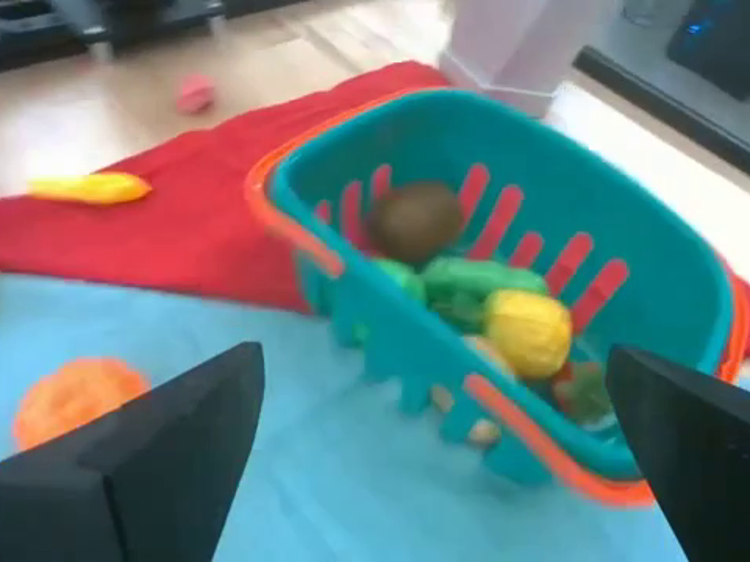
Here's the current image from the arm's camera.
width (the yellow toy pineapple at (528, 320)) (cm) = 4.7
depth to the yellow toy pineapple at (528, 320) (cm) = 28.0
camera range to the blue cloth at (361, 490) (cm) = 25.0
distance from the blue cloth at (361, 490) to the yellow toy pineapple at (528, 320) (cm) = 12.5
